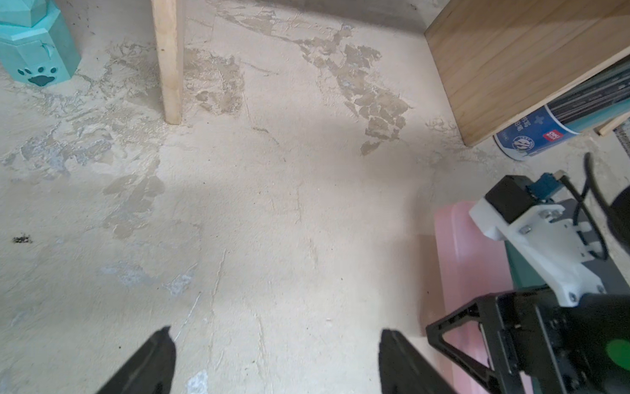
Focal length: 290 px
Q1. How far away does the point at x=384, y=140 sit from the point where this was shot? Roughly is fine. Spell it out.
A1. Thirty-seven centimetres.

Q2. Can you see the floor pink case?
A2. Yes.

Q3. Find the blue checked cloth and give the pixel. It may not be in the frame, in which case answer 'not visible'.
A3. not visible

